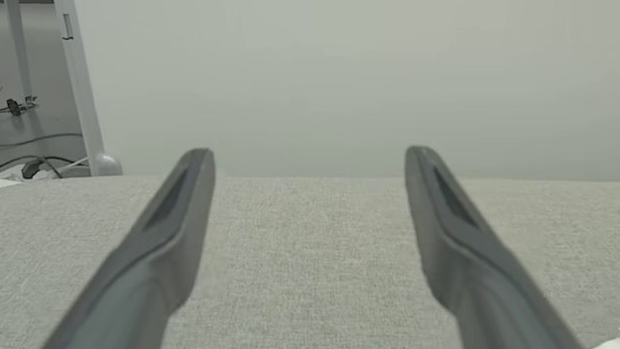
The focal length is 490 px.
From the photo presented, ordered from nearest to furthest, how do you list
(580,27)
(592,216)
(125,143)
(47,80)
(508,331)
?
(508,331) → (592,216) → (580,27) → (125,143) → (47,80)

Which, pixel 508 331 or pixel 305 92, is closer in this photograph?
pixel 508 331

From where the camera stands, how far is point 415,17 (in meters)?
0.570

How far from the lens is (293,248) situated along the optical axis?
0.349 metres

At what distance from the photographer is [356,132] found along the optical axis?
660 millimetres

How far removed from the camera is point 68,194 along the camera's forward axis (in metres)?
0.428

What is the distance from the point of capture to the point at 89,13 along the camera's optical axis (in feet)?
1.957

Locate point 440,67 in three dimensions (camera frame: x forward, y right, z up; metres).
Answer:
(0.602, 0.164, 0.134)

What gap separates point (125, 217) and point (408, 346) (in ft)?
0.784

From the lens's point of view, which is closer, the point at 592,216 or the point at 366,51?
the point at 592,216

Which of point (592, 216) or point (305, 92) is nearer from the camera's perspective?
point (592, 216)

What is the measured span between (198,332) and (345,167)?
0.433 meters

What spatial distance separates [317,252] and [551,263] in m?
0.157

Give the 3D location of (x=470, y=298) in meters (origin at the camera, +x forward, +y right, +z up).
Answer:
(0.078, 0.025, -0.019)

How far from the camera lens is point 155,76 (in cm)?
63.7

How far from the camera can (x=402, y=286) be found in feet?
1.040

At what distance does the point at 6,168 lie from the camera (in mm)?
1155

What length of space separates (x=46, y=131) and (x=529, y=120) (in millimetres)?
1261

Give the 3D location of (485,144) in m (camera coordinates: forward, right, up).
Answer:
(0.655, 0.234, 0.041)

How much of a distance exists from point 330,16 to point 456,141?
24.0 cm

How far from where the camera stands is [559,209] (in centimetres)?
40.6

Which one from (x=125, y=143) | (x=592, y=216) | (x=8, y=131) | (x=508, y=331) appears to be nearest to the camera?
(x=508, y=331)

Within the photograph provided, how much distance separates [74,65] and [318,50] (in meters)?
0.337
